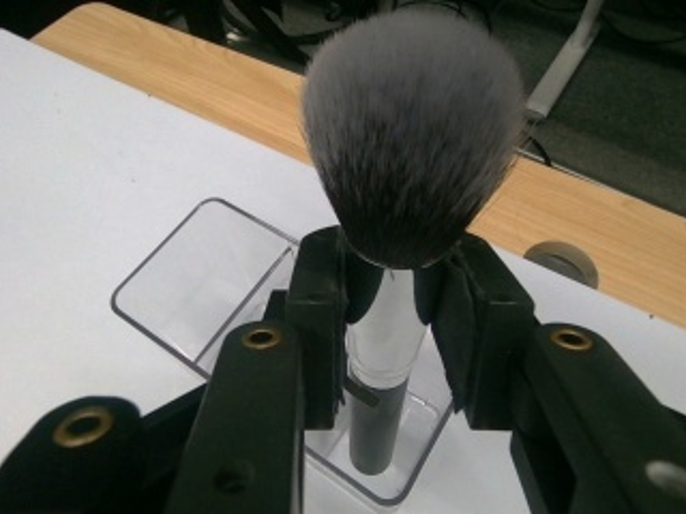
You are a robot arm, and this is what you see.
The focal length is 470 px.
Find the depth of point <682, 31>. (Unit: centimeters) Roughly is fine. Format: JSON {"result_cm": 149}
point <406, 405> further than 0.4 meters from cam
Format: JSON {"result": false}
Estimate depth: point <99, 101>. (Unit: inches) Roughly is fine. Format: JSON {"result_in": 15}
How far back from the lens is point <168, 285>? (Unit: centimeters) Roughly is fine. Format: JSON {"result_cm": 19}
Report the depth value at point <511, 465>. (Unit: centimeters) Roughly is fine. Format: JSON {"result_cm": 23}
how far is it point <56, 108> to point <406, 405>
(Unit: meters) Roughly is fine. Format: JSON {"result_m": 0.37}
